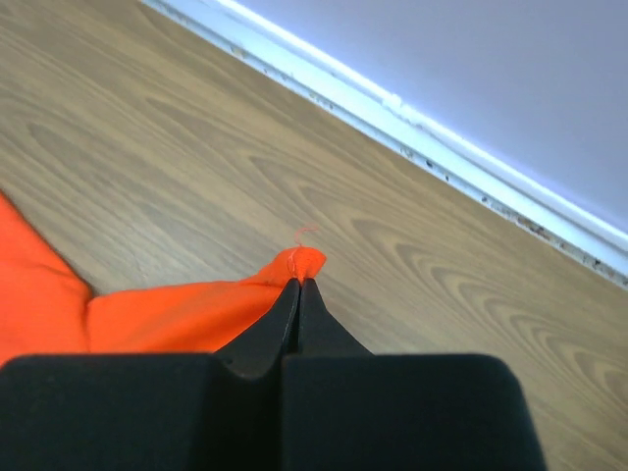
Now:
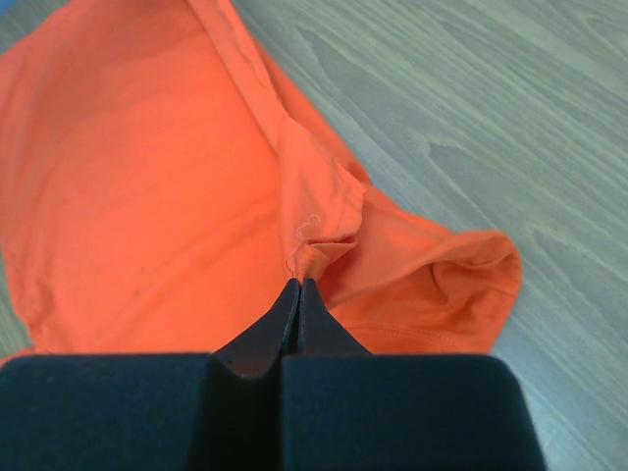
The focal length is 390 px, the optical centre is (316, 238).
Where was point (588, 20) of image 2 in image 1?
[302, 190]
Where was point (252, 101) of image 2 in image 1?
out of view
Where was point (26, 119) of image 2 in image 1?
out of view
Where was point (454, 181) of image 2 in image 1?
hidden
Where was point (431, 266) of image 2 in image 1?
out of view
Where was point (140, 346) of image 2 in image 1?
out of view
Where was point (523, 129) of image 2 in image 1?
hidden
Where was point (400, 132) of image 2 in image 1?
hidden
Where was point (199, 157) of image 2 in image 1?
out of view
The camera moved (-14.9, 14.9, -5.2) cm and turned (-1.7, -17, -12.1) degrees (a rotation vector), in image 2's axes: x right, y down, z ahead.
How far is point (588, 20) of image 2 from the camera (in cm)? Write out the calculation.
Same point in image 1: (302, 190)
Lens distortion: small
With the camera's turn undone = (302, 190) rotated by (1.7, 17, 12.1) degrees = (432, 187)
Parallax in y = 187 − 20 = 167 px
Pixels from centre = 187 − 238 = -51 px
Depth = (focal length × move down − pixels from centre × move ahead) ÷ parallax = (390 × 14.9 − (-51) × (-5.2)) ÷ 167 = (5811 − 265.2) ÷ 167 = 5545.8 ÷ 167 = 33.2 cm
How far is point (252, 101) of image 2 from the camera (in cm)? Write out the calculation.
Same point in image 1: out of view, so can't triangulate
Depth by eye ≈ 36.5 cm
